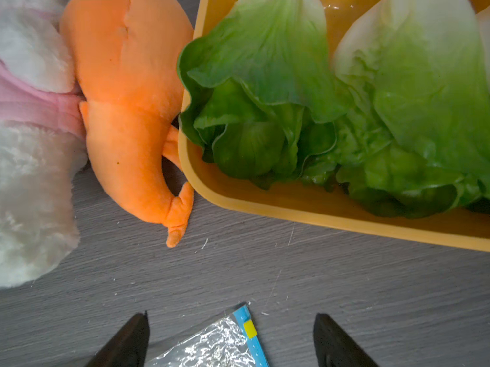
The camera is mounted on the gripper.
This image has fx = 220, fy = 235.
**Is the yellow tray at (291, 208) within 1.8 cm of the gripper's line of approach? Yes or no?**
No

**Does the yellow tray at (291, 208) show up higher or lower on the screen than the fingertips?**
Higher

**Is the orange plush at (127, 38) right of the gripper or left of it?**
Left

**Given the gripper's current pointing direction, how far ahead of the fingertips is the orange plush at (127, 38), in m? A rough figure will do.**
0.14 m

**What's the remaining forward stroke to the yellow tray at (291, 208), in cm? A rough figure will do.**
8 cm

